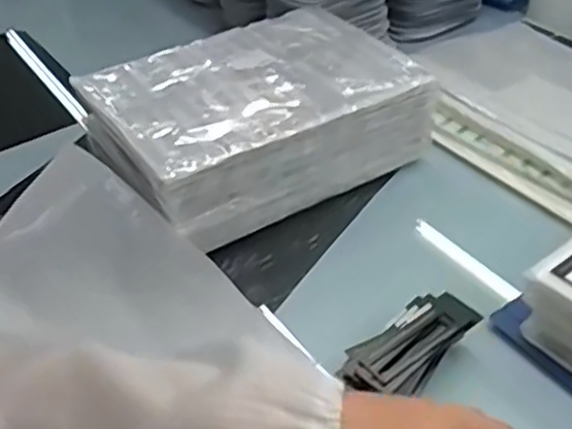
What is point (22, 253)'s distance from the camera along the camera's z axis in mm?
525

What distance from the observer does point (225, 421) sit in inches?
11.02

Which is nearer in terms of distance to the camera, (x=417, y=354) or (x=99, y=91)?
(x=417, y=354)

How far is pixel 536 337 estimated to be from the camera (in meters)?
0.48

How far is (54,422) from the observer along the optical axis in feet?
0.97

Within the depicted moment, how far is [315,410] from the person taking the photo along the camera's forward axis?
28.5cm

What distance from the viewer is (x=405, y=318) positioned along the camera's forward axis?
1.571 ft

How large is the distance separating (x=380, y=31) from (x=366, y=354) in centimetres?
45.2

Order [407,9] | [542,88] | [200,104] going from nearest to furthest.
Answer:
1. [200,104]
2. [542,88]
3. [407,9]

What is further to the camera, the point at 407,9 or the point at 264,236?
the point at 407,9

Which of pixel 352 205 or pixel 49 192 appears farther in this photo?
pixel 352 205

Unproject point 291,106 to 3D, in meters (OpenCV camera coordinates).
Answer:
(0.004, -0.090, 0.576)

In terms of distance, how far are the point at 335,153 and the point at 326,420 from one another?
12.97 inches

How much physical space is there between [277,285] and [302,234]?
2.01 inches

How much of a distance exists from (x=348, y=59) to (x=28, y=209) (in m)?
0.31

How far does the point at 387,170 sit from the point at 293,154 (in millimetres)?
113

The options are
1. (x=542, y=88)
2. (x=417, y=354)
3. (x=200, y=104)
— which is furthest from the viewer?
(x=542, y=88)

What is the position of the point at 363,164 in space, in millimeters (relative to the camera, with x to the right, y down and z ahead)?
(68, -44, 609)

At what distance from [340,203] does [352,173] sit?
30mm

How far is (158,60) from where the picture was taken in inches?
24.92

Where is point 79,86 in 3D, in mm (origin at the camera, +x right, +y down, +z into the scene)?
(-182, -113, 610)

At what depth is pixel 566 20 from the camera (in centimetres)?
82.3

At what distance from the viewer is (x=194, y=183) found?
1.697 ft
